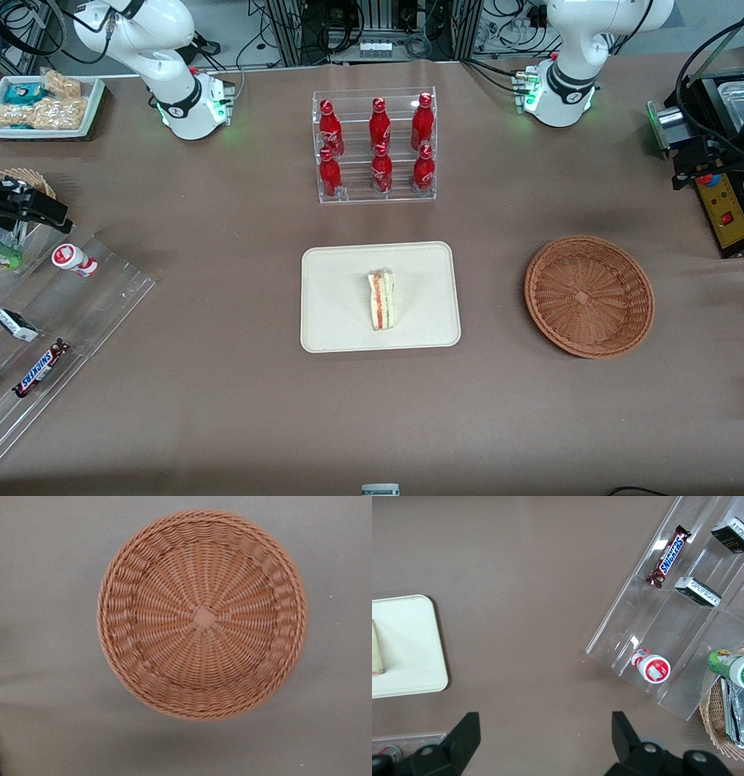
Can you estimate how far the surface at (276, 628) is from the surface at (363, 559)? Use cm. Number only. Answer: 16.7
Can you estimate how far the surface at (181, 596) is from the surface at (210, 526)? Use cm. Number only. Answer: 10.9
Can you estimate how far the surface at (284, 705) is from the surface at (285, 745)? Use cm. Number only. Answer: 6.8
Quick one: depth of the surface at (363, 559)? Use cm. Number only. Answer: 58.8
